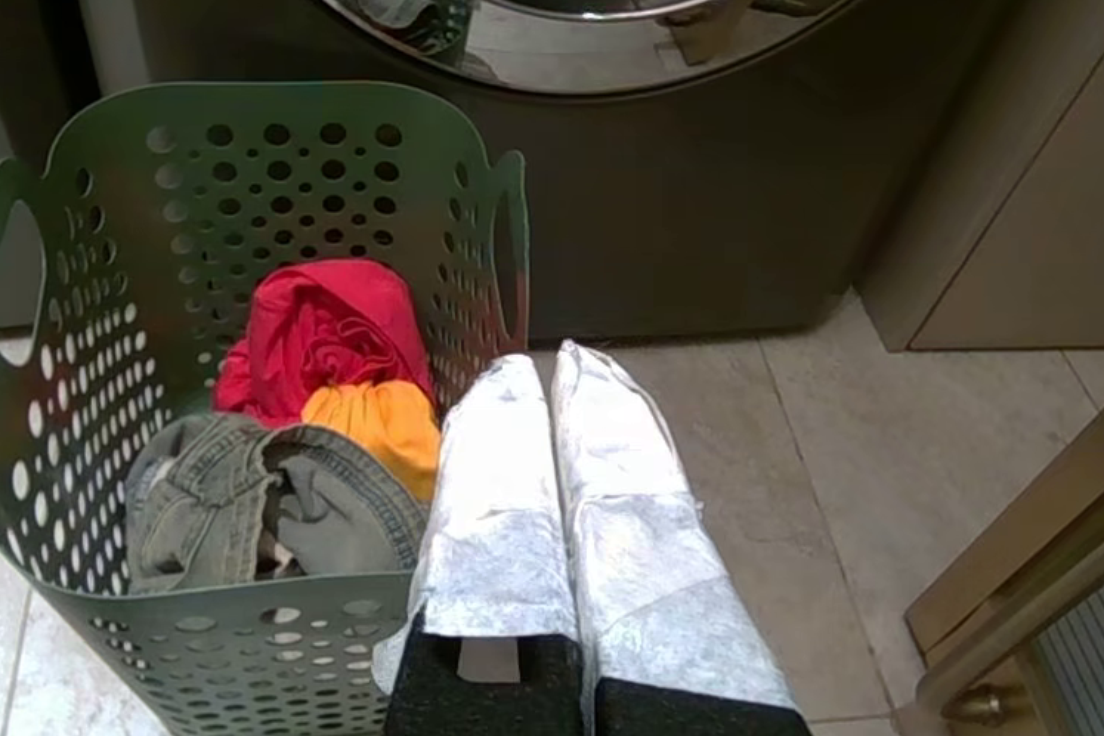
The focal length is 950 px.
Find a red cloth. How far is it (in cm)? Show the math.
Position in the image: (328, 315)
Endpoints: (298, 266), (322, 386)
Apparent size = √((322 − 298)² + (386 − 266)²) = 122 px
Actual size ≈ 9.9 cm
Distance = focal length × actual size / apparent size = 950 × 9.9 / 122 = 77.1 cm
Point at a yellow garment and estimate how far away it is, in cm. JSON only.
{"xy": [376, 414], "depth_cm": 75.0}
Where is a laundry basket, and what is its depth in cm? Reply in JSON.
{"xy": [217, 182], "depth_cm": 72.0}
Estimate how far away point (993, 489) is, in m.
0.91
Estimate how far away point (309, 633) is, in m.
0.49
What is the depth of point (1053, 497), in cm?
64.4
